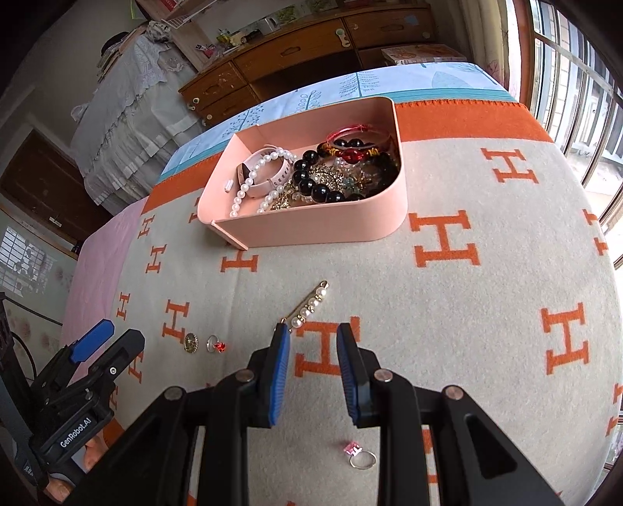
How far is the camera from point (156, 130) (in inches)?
36.55

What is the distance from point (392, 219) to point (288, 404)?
0.146 meters

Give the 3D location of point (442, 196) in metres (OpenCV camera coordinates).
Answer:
(0.101, -0.056, 0.160)

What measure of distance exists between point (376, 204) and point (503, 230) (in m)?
0.101

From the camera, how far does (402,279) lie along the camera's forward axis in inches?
5.91

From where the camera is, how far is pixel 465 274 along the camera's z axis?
0.435 feet

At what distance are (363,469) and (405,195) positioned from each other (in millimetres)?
185

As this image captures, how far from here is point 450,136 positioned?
6.94 inches

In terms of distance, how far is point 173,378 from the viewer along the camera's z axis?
195mm

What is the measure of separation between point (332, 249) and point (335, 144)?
10.1cm

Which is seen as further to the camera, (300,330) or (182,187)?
(182,187)

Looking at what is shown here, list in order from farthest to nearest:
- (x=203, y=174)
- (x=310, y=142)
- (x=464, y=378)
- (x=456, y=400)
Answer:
(x=203, y=174)
(x=310, y=142)
(x=464, y=378)
(x=456, y=400)

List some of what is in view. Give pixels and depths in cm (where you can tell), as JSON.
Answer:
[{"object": "round gold charm", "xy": [190, 342], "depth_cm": 19.8}, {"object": "pearl pin", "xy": [308, 305], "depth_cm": 16.7}, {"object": "red-stone ring", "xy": [216, 345]}, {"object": "pink-stone ring", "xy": [361, 455]}, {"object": "pink jewelry box", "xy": [312, 229], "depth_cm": 16.7}]

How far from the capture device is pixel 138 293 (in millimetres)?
282

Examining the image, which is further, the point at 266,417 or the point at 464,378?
the point at 464,378

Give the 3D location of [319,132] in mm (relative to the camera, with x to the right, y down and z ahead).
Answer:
(7, -142, 221)

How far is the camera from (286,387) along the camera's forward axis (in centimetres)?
15.1

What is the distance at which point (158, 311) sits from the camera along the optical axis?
24.2 cm
